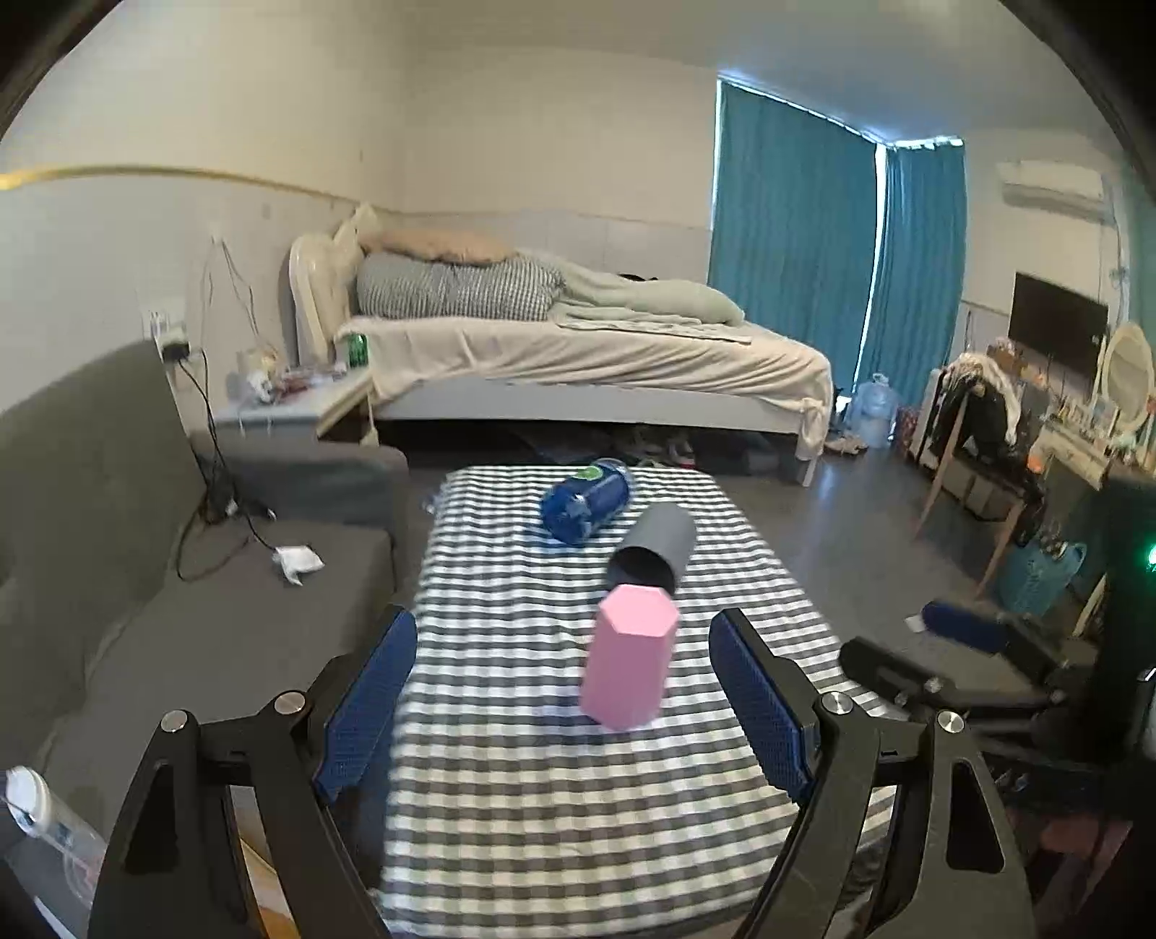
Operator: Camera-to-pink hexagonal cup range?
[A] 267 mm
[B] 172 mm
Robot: [A]
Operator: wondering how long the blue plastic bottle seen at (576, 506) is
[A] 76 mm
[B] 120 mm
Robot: [B]
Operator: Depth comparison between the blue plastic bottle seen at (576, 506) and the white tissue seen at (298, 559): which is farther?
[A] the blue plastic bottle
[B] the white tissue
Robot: [B]
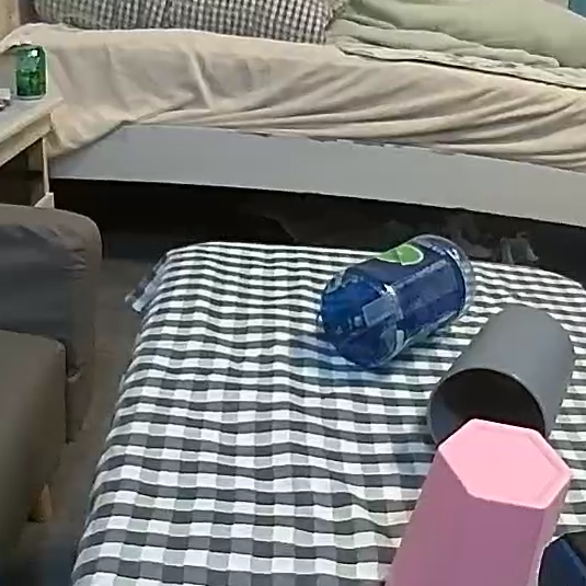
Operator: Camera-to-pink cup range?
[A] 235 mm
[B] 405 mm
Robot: [A]
